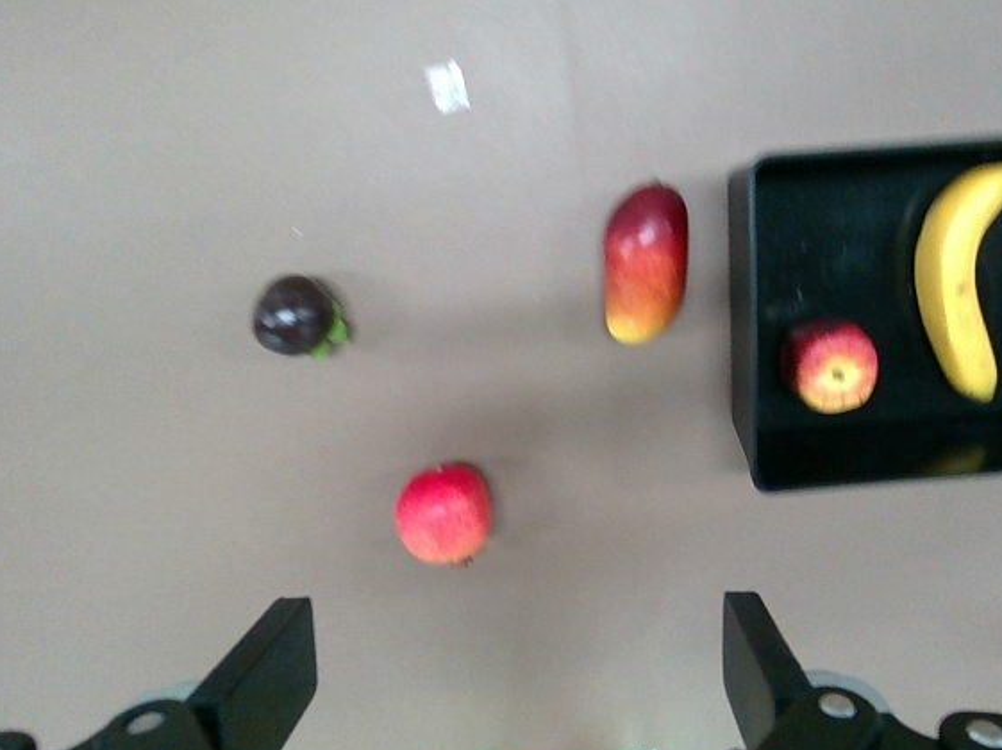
If the centre marker had to be moved to sit on the apple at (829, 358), should the marker go left or right? right
If each half of the frame held a separate inventory, which half's inventory, right or left, would contain the banana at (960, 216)? right
